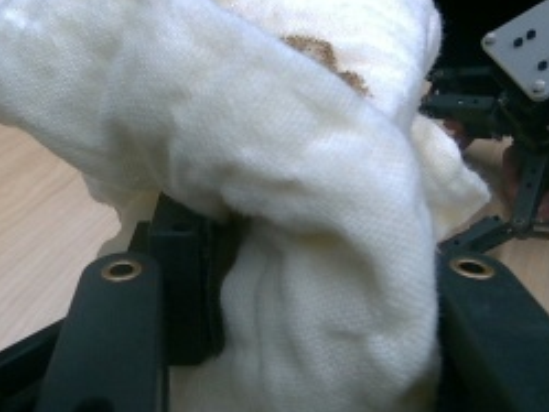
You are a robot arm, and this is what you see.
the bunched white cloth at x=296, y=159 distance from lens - 2.6 inches
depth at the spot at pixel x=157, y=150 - 3.1 inches
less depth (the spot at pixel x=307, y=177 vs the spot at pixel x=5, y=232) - the spot at pixel x=307, y=177
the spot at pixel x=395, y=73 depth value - 3.1 inches
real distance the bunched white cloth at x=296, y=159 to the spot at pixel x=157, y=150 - 1.0 inches
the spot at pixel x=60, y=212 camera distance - 10.9 inches
